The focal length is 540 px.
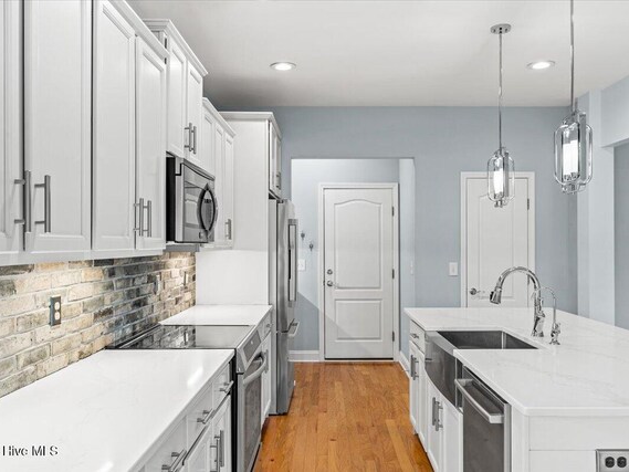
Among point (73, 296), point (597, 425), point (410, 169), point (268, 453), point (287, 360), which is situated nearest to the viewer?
point (597, 425)

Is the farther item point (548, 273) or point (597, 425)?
point (548, 273)

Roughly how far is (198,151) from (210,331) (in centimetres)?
99

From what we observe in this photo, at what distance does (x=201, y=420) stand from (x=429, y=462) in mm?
1891

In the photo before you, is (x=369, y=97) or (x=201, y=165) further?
(x=369, y=97)

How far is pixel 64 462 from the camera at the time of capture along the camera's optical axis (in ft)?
3.98

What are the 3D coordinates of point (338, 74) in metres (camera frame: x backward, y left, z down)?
(-4.05, -0.18, -1.20)

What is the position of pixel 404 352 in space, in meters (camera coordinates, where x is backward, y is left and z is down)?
(-5.95, -0.98, 1.27)

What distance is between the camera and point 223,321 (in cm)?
336

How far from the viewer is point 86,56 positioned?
1.66 meters

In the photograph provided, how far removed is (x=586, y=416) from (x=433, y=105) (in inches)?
150

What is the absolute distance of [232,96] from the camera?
4680mm

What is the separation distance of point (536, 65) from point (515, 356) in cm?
243

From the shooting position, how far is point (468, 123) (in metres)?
5.05

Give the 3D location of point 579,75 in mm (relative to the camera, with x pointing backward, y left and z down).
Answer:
(-4147, -2022, -1222)

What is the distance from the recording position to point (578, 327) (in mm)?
3033

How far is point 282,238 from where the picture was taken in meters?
4.24

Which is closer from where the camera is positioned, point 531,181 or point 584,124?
point 584,124

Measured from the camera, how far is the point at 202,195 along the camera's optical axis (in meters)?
2.83

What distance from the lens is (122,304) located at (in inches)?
106

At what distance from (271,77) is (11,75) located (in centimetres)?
304

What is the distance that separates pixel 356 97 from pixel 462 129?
1.10 m

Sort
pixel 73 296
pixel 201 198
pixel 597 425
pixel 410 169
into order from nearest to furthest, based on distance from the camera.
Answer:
pixel 597 425 → pixel 73 296 → pixel 201 198 → pixel 410 169
